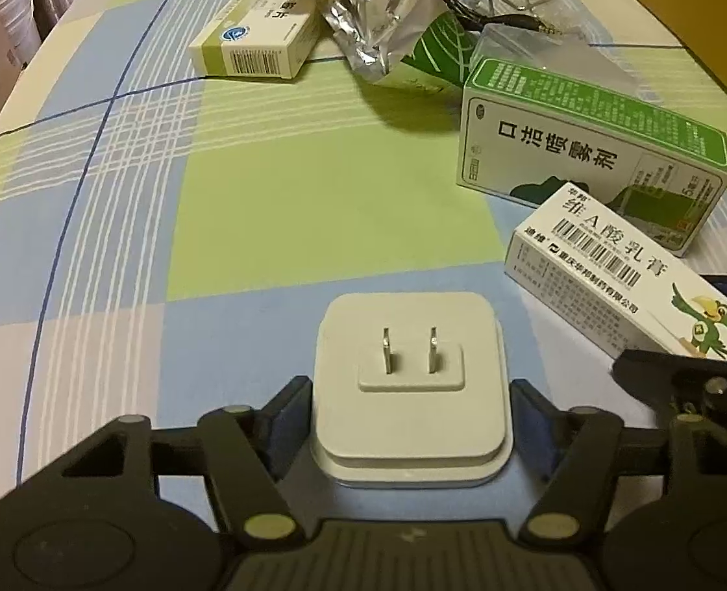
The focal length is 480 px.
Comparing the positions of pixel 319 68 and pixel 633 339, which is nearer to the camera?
pixel 633 339

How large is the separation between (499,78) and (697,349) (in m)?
0.13

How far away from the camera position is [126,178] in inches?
9.61

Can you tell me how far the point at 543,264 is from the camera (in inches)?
6.67

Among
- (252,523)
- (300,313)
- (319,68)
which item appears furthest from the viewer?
(319,68)

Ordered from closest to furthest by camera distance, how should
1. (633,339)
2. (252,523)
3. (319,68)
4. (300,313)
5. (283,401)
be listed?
(252,523) < (283,401) < (633,339) < (300,313) < (319,68)

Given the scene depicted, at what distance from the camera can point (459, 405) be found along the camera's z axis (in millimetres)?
133

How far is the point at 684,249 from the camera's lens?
18.3 centimetres

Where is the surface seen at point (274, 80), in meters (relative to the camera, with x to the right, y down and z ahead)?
(-0.057, -0.132, 0.277)

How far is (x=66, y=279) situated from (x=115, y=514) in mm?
192

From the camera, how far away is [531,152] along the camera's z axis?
184 mm

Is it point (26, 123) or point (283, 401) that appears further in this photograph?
point (26, 123)

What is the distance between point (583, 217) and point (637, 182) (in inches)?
1.15

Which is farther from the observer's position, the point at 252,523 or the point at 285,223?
the point at 285,223

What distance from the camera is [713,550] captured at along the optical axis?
0.04 meters

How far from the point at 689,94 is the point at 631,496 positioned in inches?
10.57

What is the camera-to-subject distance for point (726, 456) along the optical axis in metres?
0.07

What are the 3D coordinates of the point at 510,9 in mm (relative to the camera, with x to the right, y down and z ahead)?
(97, -196, 280)

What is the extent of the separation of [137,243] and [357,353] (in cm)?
13.9

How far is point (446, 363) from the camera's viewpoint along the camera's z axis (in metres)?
0.14

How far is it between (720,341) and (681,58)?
0.27 metres

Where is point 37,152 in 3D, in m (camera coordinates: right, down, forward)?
(-0.227, -0.093, 0.268)

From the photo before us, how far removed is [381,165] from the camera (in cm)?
23.1
